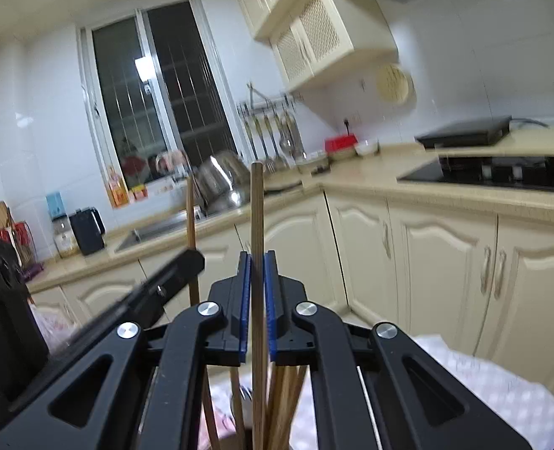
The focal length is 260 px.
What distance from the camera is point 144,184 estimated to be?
1474mm

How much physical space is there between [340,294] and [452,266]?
77.7 cm

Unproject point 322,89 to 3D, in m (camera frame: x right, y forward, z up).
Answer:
(0.346, 1.667, 0.961)

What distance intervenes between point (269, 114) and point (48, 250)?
165.8cm

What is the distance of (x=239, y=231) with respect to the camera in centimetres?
107.1

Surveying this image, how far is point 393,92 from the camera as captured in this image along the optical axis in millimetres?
1141

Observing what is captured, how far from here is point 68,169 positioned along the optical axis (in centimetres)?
117.3

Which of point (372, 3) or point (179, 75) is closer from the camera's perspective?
point (372, 3)

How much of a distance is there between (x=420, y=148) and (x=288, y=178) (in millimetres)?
765

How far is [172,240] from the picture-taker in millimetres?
980

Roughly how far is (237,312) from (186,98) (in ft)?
5.64

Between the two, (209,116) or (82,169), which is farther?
(209,116)

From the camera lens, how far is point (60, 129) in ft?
3.60

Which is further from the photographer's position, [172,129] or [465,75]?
[172,129]

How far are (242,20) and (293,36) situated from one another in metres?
0.49

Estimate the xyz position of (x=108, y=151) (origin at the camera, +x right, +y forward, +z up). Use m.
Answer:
(-1.063, 1.347, 0.439)

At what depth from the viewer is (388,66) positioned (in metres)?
1.07

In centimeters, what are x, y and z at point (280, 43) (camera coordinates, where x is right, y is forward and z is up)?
(4.2, 138.8, 116.6)

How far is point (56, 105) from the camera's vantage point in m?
1.05

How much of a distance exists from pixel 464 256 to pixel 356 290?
0.72m

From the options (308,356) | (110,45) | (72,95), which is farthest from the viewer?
(110,45)

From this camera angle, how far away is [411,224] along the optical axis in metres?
0.73

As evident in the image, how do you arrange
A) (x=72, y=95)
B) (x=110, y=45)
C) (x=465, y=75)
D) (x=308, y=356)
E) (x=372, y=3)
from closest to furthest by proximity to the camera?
(x=308, y=356)
(x=465, y=75)
(x=372, y=3)
(x=72, y=95)
(x=110, y=45)
